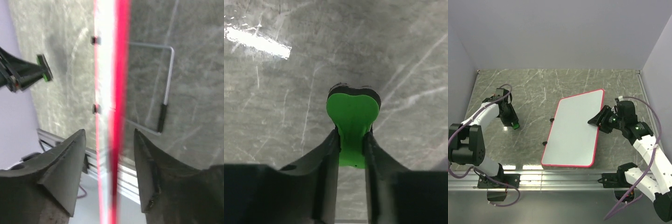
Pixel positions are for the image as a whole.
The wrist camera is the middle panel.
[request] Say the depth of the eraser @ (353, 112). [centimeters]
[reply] That's 12.1 centimetres.
